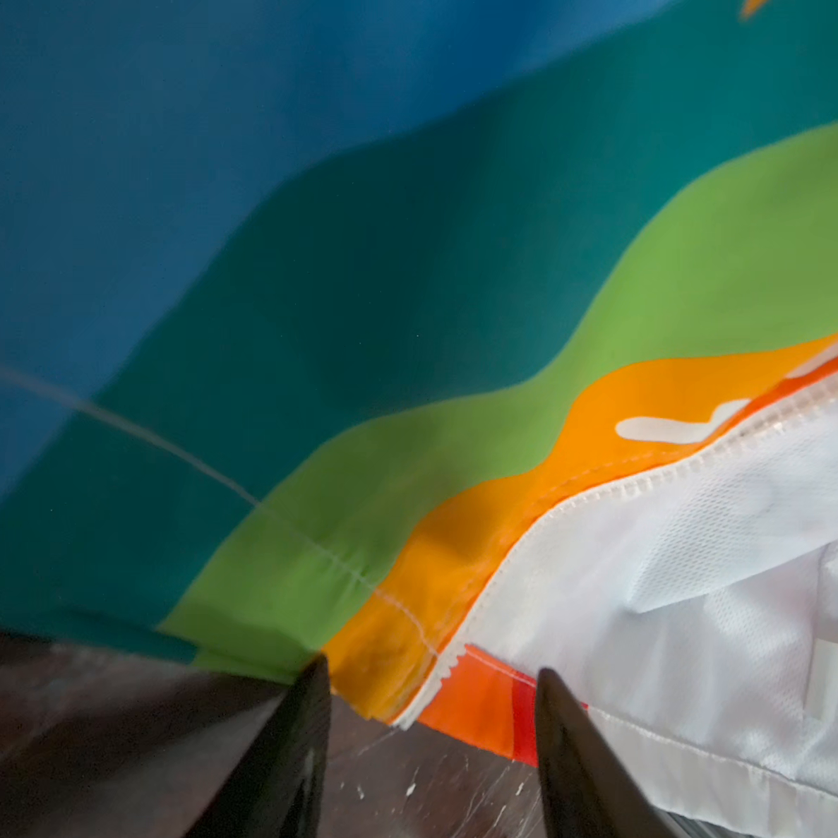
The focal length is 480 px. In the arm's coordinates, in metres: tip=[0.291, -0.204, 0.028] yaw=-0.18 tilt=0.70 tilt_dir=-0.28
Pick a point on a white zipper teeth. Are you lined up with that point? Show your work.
White zipper teeth: at (836, 386)
Spot straight below the gripper: (387, 647)
Offset right in the image ~ 0.093 m
Offset up in the image ~ 0.045 m
Image right, in the arm's axes = (cos(yaw), sin(yaw)) = (cos(-0.18), sin(-0.18)) = (0.984, -0.179)
Image up, in the arm's axes = (-sin(yaw), cos(yaw)) = (0.179, 0.984)
Move = offset right * image right + offset up * image up = 0.093 * (0.984, -0.179) + 0.045 * (0.179, 0.984) = (0.100, 0.028) m
New position = tip + move = (0.291, -0.204) + (0.100, 0.028) = (0.391, -0.176) m
Distance to move = sqrt(0.100**2 + 0.028**2) = 0.104 m
Lined up (within 0.02 m)? 0.104 >= 0.02, so no
